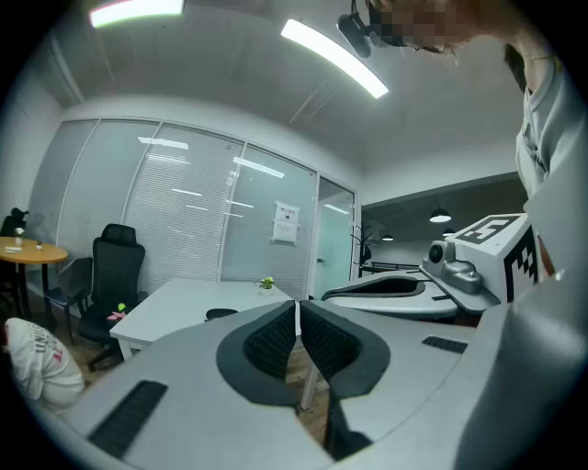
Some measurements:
Prompt: Which is farther away in this picture, the surface at (328, 162) or the table at pixel (185, 298)?
Response: I think the surface at (328, 162).

Prompt: Say whether the surface at (206, 282) is located less than 2 feet from the camera that shot this. (yes/no)
Response: No.

Prompt: Is the surface at (231, 273) nearer the camera than the surface at (282, 219) is? (yes/no)
Response: Yes.

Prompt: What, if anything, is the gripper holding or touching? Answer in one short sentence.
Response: The gripper isn't holding anything.

Prompt: Please determine how far apart the surface at (328, 162) and the table at pixel (185, 298) are. (Unit: feet)
Response: Roughly 8.0 feet in a straight line.

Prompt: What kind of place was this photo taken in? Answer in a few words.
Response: An indoor office space

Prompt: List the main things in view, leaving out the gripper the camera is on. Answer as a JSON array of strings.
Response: ["white table", "round wooden table", "black office chair", "small potted plant", "glass partition with blinds", "paper notice", "ceiling lights", "person leaning overhead", "person in a white top", "second gripper device with black-and-white markers"]

